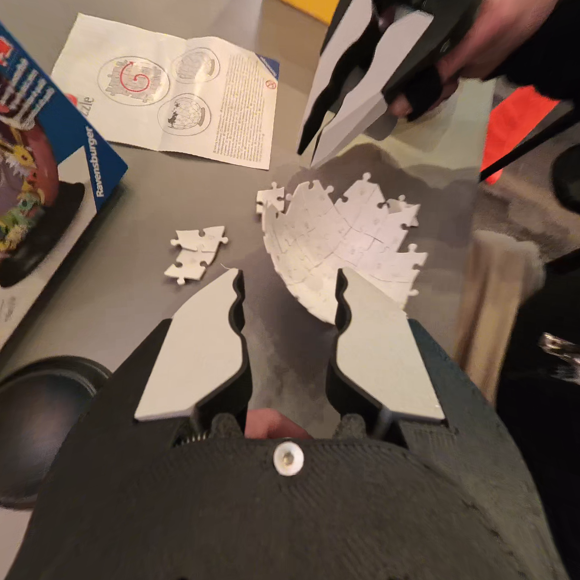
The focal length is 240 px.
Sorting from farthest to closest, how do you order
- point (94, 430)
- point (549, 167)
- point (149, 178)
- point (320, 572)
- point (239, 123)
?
point (549, 167), point (239, 123), point (149, 178), point (94, 430), point (320, 572)

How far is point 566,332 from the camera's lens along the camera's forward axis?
19.9cm

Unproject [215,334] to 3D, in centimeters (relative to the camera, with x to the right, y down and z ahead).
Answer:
(-2.6, 1.5, 8.3)

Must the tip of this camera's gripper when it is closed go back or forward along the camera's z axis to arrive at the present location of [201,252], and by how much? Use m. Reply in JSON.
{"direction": "forward", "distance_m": 0.065}

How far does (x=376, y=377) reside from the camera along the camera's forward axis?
69 mm

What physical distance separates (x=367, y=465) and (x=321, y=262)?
0.162m

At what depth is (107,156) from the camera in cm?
18.5

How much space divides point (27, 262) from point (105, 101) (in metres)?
0.174

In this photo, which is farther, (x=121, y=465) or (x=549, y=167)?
(x=549, y=167)

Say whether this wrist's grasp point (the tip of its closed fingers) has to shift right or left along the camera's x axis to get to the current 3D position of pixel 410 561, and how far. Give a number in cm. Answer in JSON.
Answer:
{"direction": "right", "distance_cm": 1.8}

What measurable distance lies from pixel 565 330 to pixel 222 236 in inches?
11.76

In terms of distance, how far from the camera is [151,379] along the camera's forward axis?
69mm

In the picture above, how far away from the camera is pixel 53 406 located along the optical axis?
0.510 ft

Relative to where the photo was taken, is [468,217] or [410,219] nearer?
[410,219]

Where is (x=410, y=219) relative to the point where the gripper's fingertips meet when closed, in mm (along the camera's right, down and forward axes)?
(113, -56, 85)

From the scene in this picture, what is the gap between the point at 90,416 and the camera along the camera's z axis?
60 millimetres

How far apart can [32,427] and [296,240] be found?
0.693 ft

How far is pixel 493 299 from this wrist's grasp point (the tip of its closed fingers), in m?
0.236

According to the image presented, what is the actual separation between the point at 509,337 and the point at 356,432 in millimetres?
273

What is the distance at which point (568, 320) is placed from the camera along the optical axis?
20.4 centimetres

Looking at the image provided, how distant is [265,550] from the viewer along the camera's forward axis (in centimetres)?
3.8

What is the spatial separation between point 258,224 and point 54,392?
0.622 ft

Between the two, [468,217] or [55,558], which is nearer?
[55,558]

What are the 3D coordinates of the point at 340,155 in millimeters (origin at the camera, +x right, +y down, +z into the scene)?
(54, -144, 261)

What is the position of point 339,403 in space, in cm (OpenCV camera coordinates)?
(1.5, 3.4, 7.3)

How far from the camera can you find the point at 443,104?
309 millimetres

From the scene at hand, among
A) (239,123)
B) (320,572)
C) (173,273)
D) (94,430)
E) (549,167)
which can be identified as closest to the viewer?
(320,572)
